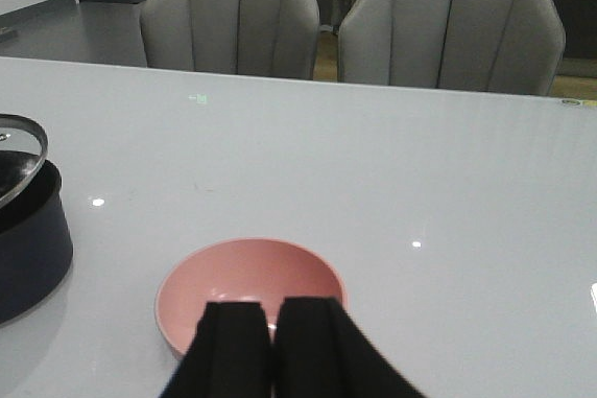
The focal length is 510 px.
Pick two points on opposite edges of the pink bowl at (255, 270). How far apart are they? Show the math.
Physical size ≈ 13.2 cm
Edge pixels: (156, 309), (331, 268)
Apparent size = √((331 − 156)² + (309 − 268)²) = 180 px
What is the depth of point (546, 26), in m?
1.058
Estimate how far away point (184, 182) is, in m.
0.619
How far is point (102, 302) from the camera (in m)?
0.445
